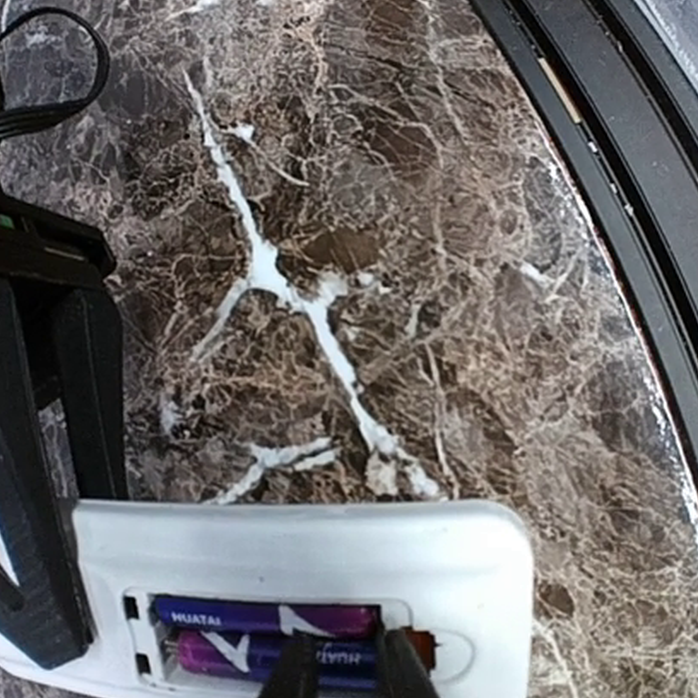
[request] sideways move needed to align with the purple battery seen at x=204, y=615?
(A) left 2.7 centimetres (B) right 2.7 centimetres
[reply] A
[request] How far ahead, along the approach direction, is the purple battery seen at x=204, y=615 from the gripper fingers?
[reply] 0.9 centimetres.
